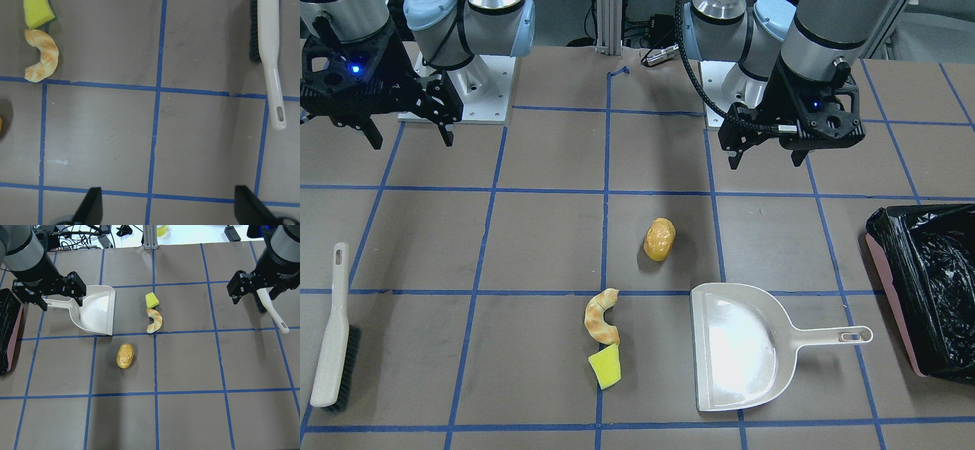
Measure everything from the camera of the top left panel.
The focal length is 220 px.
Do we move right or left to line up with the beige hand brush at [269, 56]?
Right.
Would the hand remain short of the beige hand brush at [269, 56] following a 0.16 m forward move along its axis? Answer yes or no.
Yes.
